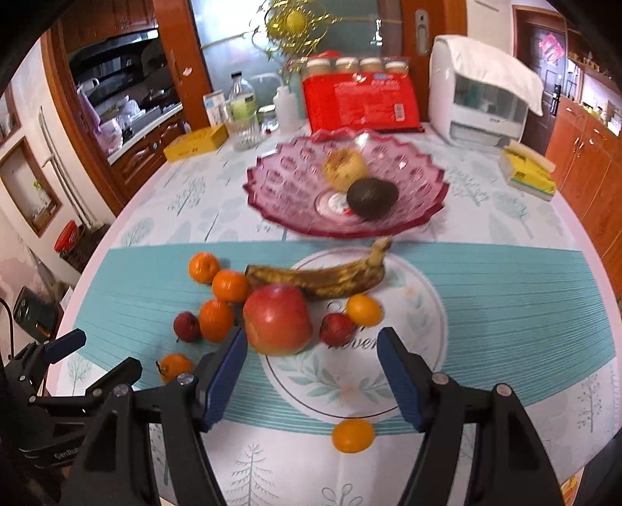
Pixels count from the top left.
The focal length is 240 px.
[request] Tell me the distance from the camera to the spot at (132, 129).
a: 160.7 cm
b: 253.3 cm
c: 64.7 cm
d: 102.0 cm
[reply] d
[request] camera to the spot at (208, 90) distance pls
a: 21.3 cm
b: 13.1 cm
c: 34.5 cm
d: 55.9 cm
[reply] d
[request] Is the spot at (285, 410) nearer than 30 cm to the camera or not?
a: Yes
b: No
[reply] a
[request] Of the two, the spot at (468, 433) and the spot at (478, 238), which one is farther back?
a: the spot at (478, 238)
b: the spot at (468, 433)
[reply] a
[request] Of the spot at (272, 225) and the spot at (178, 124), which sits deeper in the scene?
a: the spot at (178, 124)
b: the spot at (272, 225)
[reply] a
